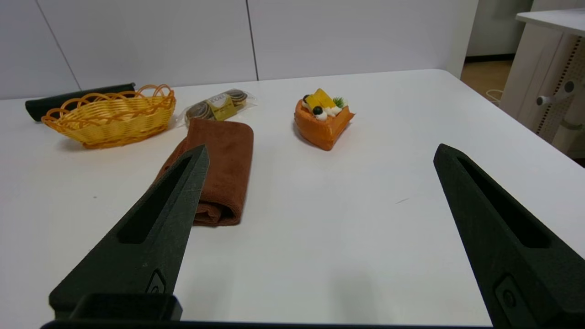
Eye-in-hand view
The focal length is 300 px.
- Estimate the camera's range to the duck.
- I'd need a view that shows the duck, and this one doesn't.
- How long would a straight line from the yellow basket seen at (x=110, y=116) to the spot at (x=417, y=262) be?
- About 18.4 inches.
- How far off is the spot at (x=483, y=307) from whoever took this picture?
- About 8.2 inches.
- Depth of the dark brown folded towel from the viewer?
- About 12.4 inches.
